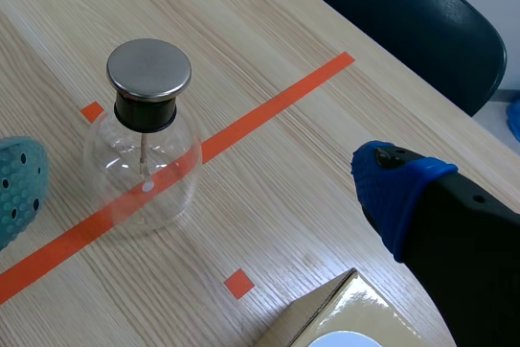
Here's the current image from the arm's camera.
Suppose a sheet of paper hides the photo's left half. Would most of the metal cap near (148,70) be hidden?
yes
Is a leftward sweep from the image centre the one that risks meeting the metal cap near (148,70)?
yes
